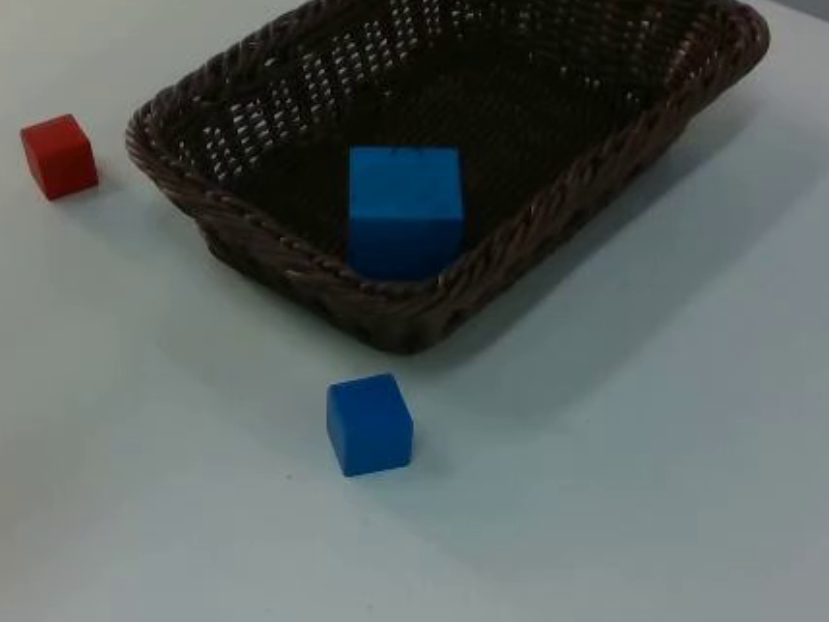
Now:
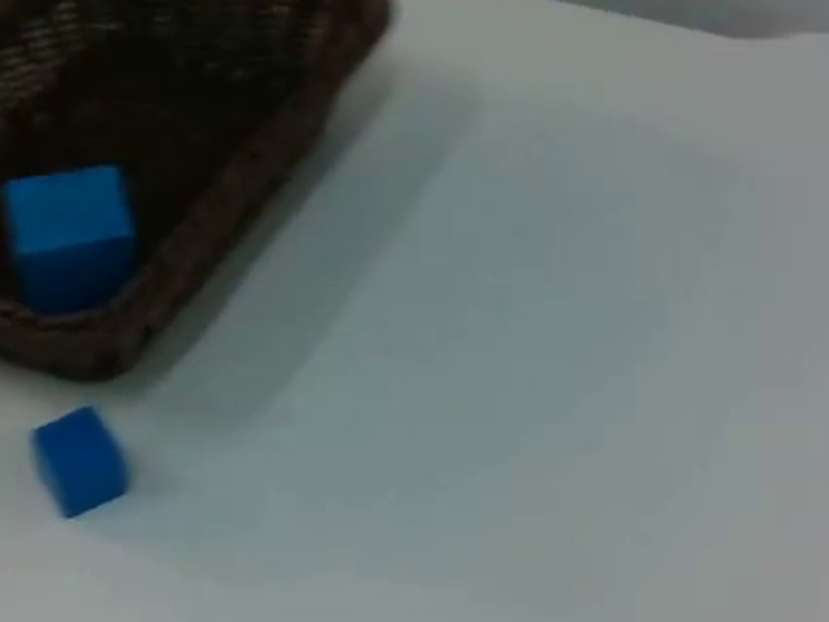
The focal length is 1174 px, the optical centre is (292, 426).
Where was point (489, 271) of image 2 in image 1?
[816, 325]
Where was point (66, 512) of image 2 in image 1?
[346, 470]
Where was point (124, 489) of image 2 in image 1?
[406, 461]
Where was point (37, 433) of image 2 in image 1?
[335, 390]
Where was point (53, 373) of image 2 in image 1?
[354, 337]
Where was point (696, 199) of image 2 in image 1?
out of view
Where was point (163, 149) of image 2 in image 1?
[500, 143]
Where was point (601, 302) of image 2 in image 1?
out of view
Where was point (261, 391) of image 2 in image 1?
[553, 395]
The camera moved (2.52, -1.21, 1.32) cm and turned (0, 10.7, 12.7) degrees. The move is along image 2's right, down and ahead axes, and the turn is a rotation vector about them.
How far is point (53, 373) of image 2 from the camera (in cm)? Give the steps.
Same point in image 1: (354, 337)
Lens distortion: small
Without the rotation = (354, 337) rotated by (0, -10.7, -12.7) degrees = (114, 349)
Shift in x = 114 - 53 = 61 px
Pixels from centre = 114 - 292 = -178 px
Depth = (focal length * move right - pixels from centre * move ahead) / shift = (1174 * 2.52 - (-178) * 1.32) / 61 = (2958.48 - (-234.96)) / 61 = 3193.44 / 61 = 52.4 cm
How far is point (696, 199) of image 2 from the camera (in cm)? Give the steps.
Same point in image 1: out of view, so can't triangulate
Depth ~ 60.6 cm
